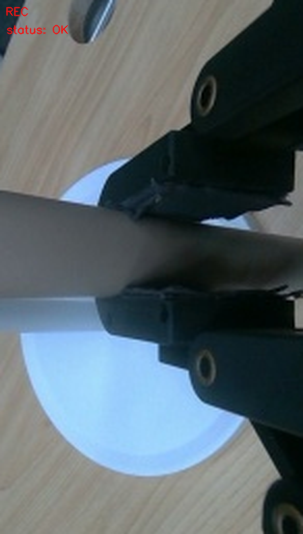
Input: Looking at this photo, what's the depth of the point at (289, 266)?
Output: 12.1 centimetres
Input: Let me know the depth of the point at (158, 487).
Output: 28.8 centimetres
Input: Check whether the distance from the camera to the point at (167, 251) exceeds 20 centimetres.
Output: no
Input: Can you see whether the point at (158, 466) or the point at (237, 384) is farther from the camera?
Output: the point at (158, 466)
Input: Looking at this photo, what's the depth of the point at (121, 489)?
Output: 30.6 centimetres
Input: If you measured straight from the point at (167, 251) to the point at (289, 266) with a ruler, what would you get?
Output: 4.4 centimetres
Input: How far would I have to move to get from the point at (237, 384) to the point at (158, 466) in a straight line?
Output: 24.3 centimetres
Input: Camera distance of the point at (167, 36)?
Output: 30.9 centimetres
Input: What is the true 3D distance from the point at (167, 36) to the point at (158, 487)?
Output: 29.7 centimetres
